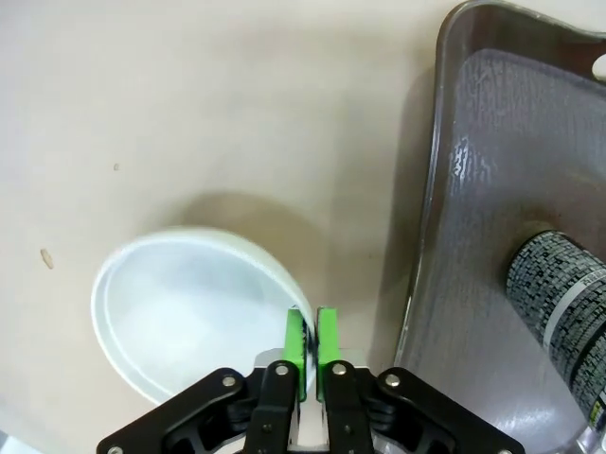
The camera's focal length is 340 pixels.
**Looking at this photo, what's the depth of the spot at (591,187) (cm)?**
15.3 cm

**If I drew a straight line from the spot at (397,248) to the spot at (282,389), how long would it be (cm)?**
10.8 cm

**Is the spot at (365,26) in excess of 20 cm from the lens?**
no

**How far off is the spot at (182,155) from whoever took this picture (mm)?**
164 mm

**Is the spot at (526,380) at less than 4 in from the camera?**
no

